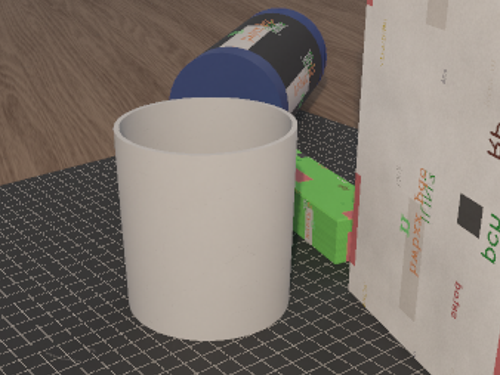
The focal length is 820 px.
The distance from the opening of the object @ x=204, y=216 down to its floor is 7.4 centimeters.
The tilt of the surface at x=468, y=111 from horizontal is 90°.
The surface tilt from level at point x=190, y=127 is 89°.
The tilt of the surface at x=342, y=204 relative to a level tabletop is 0°.
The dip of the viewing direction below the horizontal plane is 23°.
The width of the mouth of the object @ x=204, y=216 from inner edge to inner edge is 6.7 centimeters.
